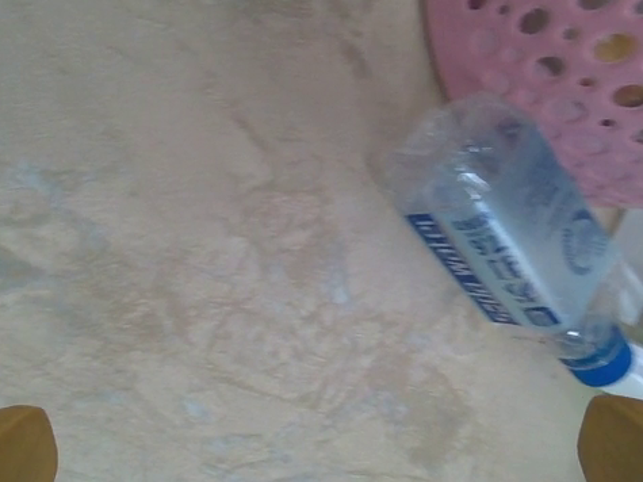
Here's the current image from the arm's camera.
Is the spot at pixel (x=79, y=252) further away from the camera than the spot at pixel (x=456, y=122)? Return a boolean.
=> False
The spot at pixel (x=154, y=275) and the spot at pixel (x=458, y=359): which is further from the camera? Answer in a sentence.
=> Between the spot at pixel (x=458, y=359) and the spot at pixel (x=154, y=275), the one that lies farther from the camera is the spot at pixel (x=458, y=359).
How far off is the spot at pixel (x=532, y=195) from whoever took this picture? I need it in centimeters. Answer in a sentence.
=> The spot at pixel (x=532, y=195) sits 21.4 cm from the camera.
How far does the camera sit from the spot at pixel (x=274, y=427)? I need it in centimeters. Answer in a sentence.
=> As far as I can tell, the spot at pixel (x=274, y=427) is 21.6 cm from the camera.
So how far away from us is the spot at pixel (x=329, y=331) in this picture? I need it in centimeters. Answer in a sentence.
=> The z-distance from the camera to the spot at pixel (x=329, y=331) is 23.0 cm.
In three-dimensional space, how far apart are the spot at pixel (x=274, y=427) and the spot at pixel (x=79, y=252)? I need it in centimeters. Answer in a sentence.
=> distance from the spot at pixel (x=274, y=427) to the spot at pixel (x=79, y=252) is roughly 10.3 cm
Based on this photo, what's the distance between the spot at pixel (x=154, y=275) and the spot at pixel (x=532, y=195)? I need it in centimeters. Answer in a sentence.
=> The segment joining the spot at pixel (x=154, y=275) and the spot at pixel (x=532, y=195) has a length of 15.1 cm.
